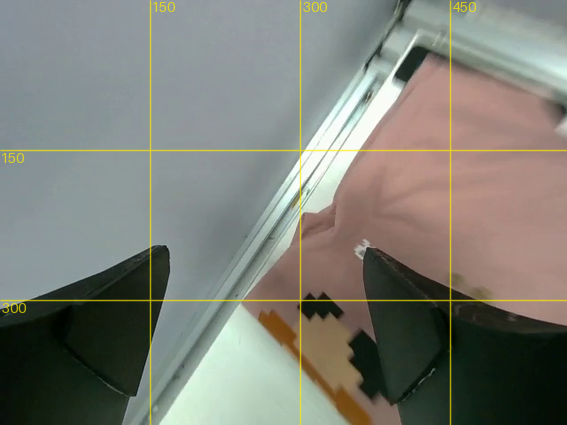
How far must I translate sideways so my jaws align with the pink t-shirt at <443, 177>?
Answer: right by 12.2 centimeters
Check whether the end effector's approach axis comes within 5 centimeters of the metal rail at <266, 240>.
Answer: no
